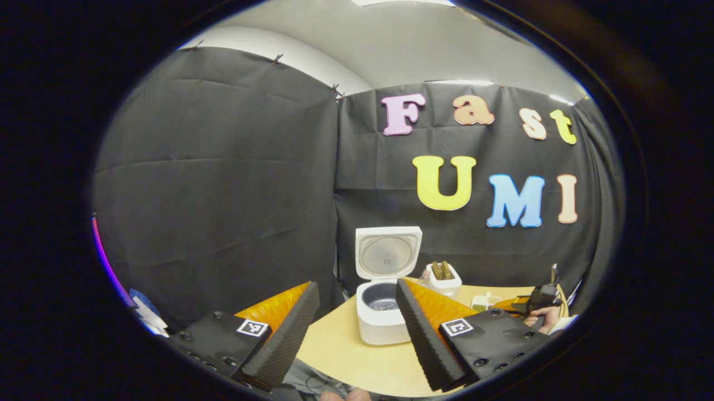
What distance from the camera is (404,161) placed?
3.418ft

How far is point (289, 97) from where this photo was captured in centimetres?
87.3

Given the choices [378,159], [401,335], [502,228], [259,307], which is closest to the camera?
[259,307]

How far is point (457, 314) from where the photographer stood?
7.4cm

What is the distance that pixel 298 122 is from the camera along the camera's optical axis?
0.962m

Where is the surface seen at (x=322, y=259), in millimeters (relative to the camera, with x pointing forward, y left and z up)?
(1141, 243, -434)

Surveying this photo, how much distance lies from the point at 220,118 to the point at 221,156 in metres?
0.217

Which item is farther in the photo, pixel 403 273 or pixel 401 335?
pixel 403 273

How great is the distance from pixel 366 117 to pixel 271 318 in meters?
1.359

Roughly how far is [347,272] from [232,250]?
2.956 feet

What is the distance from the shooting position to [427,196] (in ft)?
3.207

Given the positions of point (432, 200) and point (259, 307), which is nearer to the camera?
point (259, 307)

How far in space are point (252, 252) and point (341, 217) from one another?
2.252 feet

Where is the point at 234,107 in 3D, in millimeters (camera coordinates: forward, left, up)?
(588, 607, 538)

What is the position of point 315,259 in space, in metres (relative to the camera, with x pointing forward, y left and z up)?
(1.096, 0.279, -0.420)

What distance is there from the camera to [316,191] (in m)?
1.112

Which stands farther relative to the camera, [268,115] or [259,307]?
[268,115]

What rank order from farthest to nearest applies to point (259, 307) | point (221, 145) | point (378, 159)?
point (378, 159), point (221, 145), point (259, 307)

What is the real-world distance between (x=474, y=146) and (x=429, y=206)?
1.630 feet

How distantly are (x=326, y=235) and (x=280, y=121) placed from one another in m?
0.875

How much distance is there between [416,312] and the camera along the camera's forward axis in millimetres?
87

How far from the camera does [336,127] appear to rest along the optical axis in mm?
1268

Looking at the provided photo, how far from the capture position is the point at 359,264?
0.703 m
